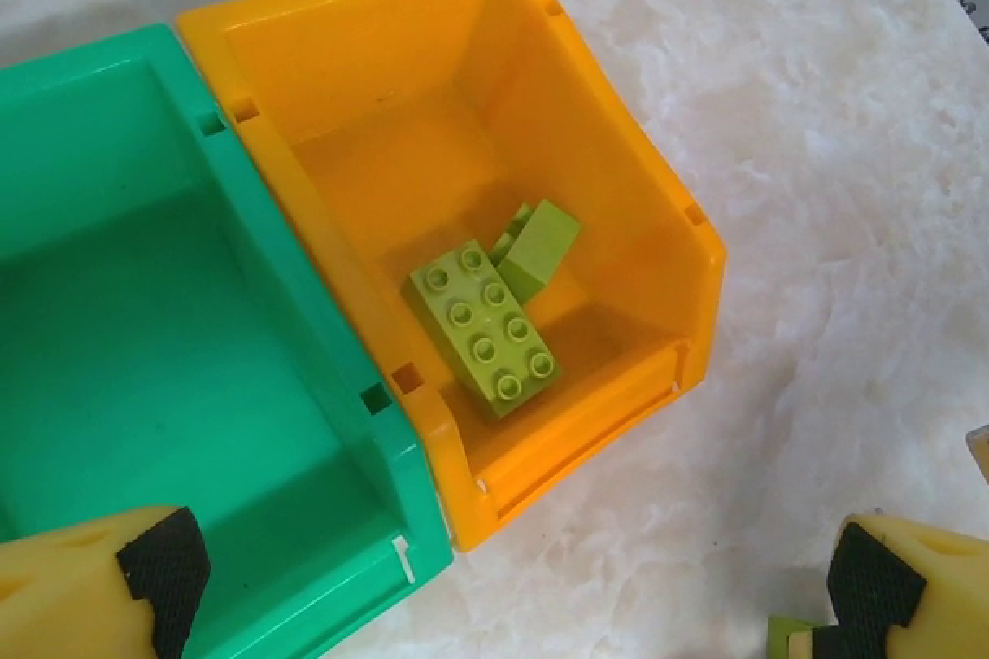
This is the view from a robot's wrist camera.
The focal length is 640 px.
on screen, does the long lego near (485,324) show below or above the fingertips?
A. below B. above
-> B
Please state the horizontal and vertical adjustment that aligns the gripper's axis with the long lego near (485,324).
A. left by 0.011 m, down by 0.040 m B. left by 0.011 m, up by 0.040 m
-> A
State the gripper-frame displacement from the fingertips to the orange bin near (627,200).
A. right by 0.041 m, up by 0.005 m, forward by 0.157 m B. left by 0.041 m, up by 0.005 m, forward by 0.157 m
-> A
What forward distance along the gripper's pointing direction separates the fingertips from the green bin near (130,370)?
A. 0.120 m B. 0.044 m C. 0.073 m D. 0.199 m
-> A
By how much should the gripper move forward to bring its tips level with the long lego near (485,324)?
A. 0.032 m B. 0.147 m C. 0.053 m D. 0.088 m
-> B
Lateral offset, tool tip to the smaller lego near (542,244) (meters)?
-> Right by 0.010 m.
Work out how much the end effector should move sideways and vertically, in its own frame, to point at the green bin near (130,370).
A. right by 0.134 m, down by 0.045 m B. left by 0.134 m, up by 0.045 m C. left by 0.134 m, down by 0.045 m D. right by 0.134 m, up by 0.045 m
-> C
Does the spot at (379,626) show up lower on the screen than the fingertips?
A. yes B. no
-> A
